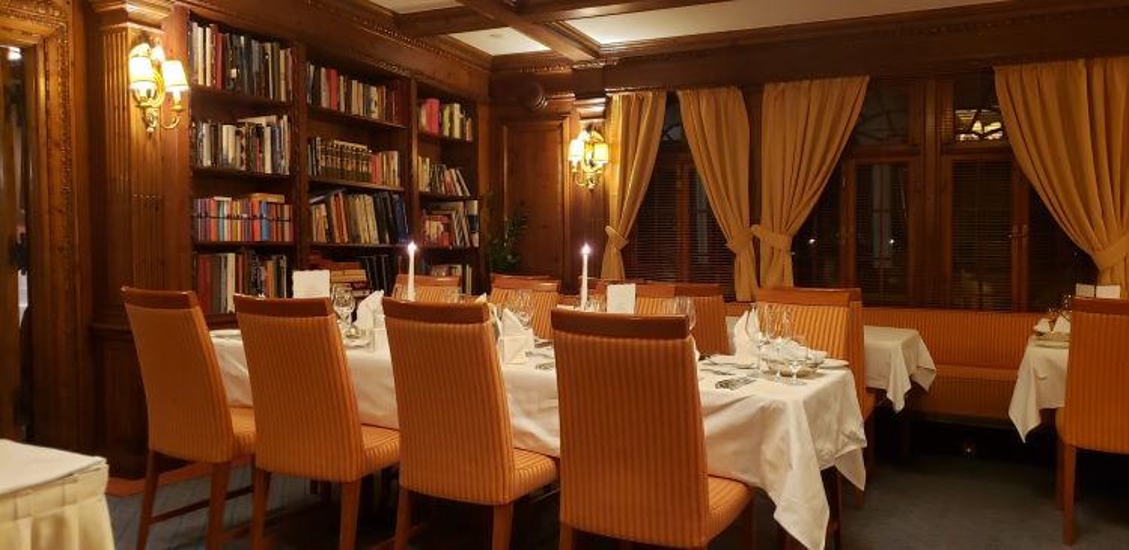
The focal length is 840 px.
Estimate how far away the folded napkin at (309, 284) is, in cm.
362.5
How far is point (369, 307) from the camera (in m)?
3.57
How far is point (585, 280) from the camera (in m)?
3.20
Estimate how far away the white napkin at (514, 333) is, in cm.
298.2
